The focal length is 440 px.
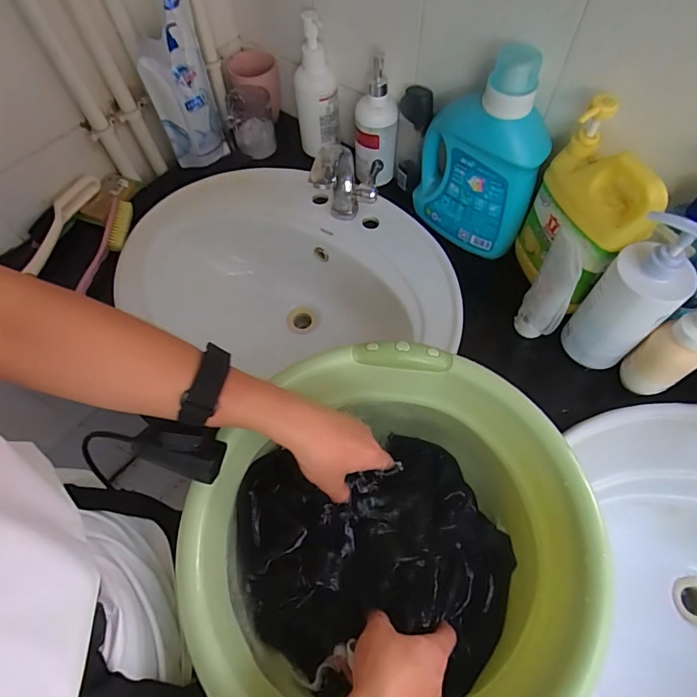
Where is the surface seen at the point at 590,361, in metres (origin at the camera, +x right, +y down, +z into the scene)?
(0.322, 0.017, 0.592)

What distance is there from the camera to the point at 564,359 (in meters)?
0.62

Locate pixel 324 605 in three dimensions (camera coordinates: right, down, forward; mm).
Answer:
(-21, 232, 401)

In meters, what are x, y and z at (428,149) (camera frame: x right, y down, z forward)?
(0.122, -0.302, 0.675)

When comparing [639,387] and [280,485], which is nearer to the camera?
[280,485]

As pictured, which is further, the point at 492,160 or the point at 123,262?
the point at 123,262

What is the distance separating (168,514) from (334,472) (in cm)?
24.8

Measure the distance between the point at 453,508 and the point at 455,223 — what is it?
0.43 m

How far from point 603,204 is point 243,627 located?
580mm

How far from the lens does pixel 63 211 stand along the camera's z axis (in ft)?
2.41

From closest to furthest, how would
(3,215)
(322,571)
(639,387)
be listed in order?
1. (322,571)
2. (639,387)
3. (3,215)

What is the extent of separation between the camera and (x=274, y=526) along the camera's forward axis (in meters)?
0.43

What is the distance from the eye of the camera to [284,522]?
0.43 metres

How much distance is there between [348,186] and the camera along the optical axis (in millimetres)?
690

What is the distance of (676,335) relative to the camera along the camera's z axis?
496 millimetres

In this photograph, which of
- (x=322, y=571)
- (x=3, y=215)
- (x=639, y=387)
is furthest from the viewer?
(x=3, y=215)

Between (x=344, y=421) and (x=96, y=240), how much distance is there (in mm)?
589

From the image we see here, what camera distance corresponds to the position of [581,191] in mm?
527

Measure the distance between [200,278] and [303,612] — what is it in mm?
568

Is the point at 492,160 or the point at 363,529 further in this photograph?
the point at 492,160

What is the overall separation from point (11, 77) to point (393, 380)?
64.4cm

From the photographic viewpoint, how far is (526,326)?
616 millimetres

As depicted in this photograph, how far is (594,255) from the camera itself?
0.53 metres
